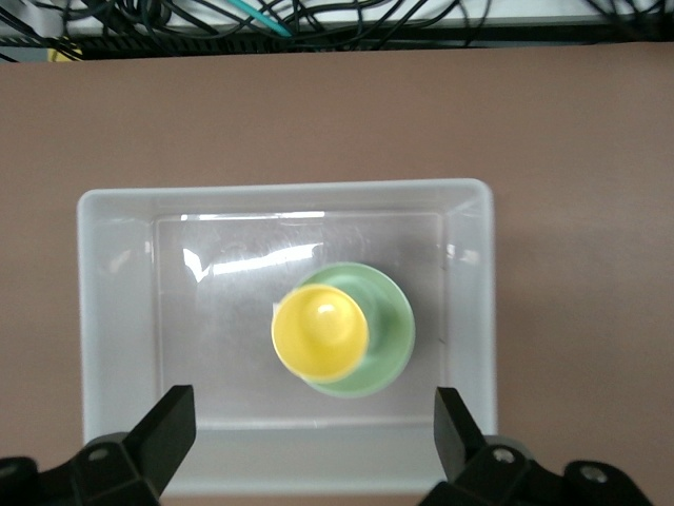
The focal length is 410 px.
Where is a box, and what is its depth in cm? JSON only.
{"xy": [116, 316], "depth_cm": 35.5}
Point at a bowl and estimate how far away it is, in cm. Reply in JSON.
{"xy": [392, 337], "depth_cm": 37.3}
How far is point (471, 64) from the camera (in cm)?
40.9
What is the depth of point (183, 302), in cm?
41.5
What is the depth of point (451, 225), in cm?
40.0
